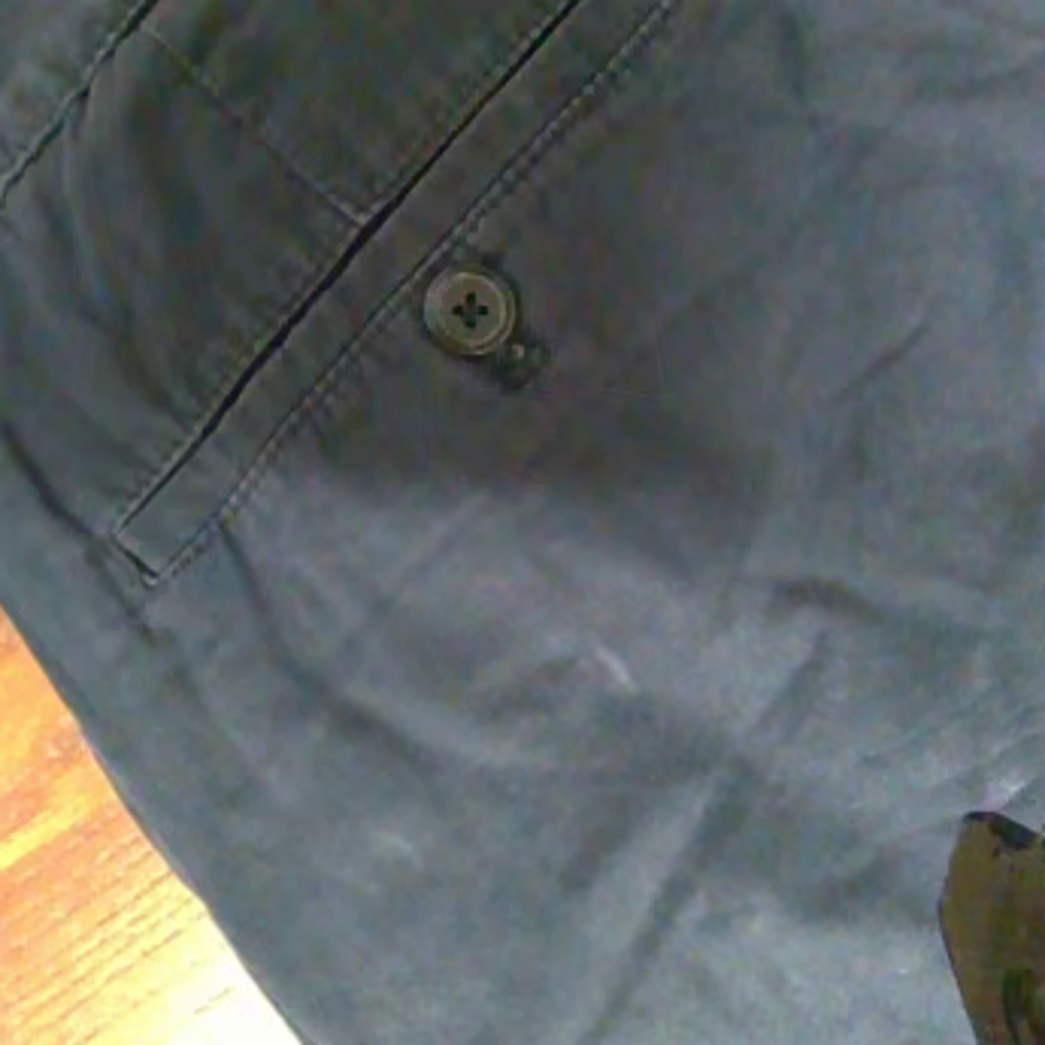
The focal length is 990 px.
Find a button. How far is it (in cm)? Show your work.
Pixel: (471, 307)
Endpoints: (425, 311), (516, 311)
Size in the image = 516 - 425 = 91 px
Actual size ≈ 1.5 cm
Distance = focal length * actual size / size in the image = 990 * 1.5 / 91 = 16.3 cm
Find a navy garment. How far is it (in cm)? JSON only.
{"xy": [564, 637], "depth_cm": 16.6}
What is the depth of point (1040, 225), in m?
0.15
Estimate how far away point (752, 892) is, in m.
0.16
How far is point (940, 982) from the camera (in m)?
0.16
